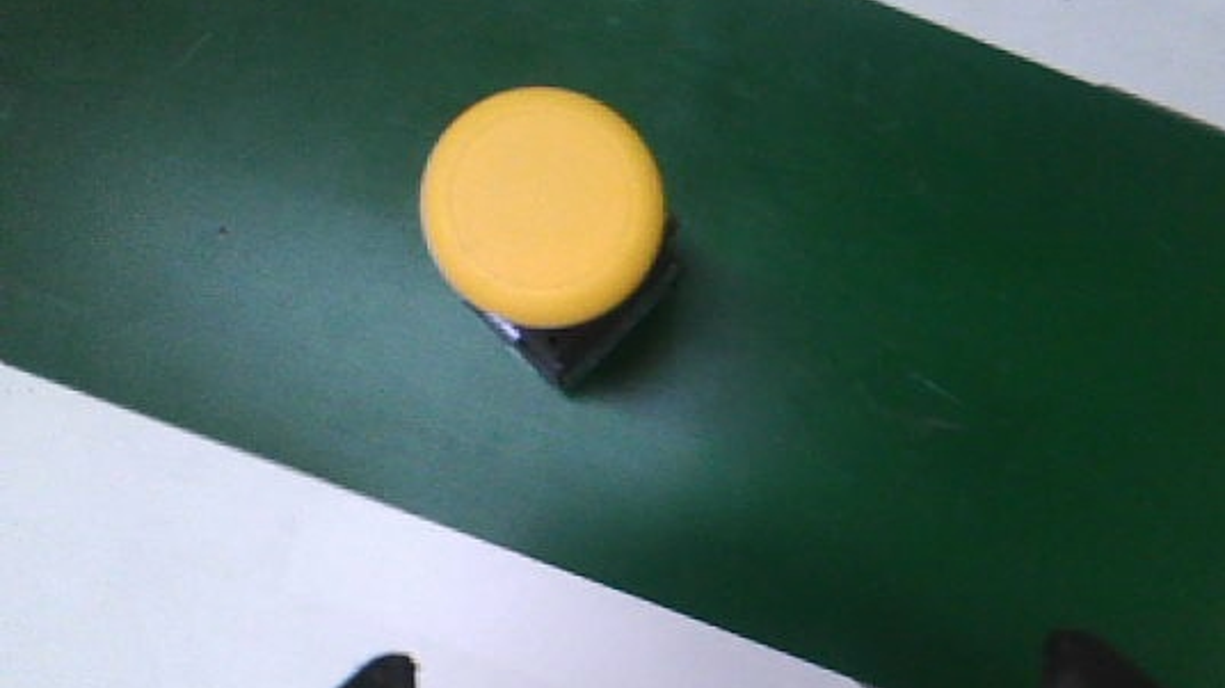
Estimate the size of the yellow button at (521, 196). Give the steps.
Physical size ≈ 3.7 cm
Edges: (433, 152), (651, 261)
Size in the image = √((651 - 433)² + (261 - 152)²) = 244 px
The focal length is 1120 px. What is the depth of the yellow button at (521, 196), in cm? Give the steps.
Depth = focal length · physical size / size in the image = 1120 · 3.7 / 244 = 17.0 cm
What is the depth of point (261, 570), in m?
0.309
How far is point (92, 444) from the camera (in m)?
0.310
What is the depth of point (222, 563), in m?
0.309
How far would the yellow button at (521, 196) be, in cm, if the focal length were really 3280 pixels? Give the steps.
Depth = focal length · physical size / size in the image = 3280 · 3.7 / 244 = 49.7 cm
